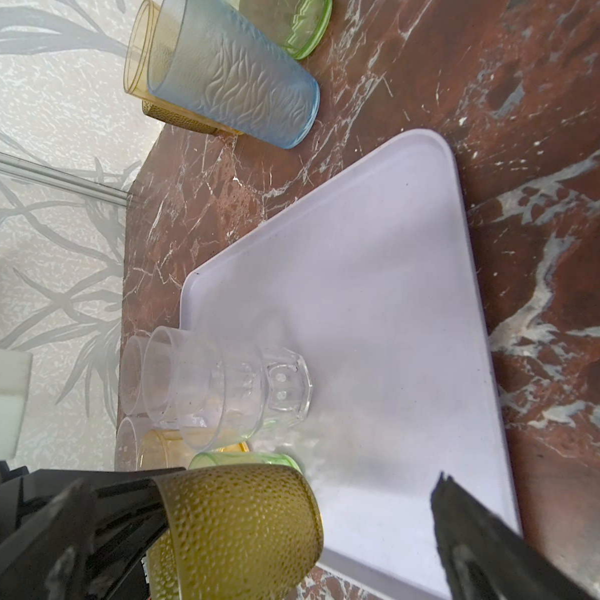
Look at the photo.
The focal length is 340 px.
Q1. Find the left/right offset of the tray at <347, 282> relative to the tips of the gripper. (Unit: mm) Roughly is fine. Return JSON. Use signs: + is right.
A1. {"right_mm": 72}

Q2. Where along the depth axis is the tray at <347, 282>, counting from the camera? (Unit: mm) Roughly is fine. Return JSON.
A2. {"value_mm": 265}

